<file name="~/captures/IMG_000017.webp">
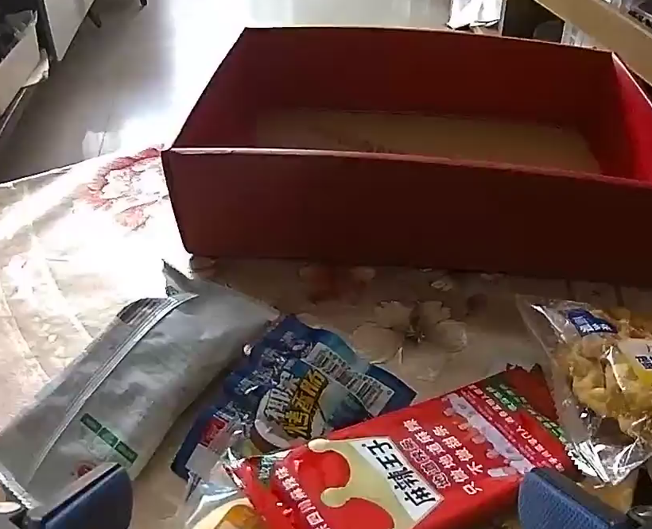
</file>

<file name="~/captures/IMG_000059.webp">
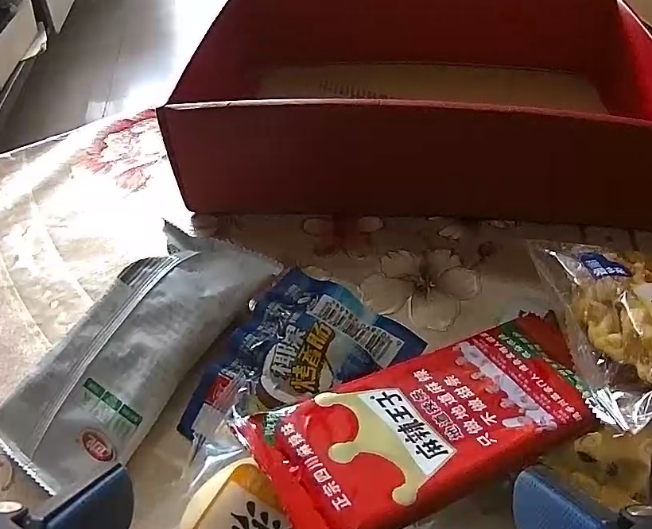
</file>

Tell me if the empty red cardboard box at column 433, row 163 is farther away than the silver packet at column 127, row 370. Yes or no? Yes.
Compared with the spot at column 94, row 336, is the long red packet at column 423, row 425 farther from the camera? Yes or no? No.
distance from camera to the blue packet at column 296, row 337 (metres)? 0.237 meters.
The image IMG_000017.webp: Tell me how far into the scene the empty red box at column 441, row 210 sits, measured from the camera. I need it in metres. 0.289 meters.
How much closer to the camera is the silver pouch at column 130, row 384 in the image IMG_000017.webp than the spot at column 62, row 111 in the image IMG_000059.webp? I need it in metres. 0.756 meters.
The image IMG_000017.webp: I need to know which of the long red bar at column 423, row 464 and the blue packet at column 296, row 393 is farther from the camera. The blue packet.
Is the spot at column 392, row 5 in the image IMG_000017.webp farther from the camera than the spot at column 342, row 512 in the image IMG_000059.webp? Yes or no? Yes.
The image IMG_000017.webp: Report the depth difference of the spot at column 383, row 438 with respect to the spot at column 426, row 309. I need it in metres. -0.099 meters.
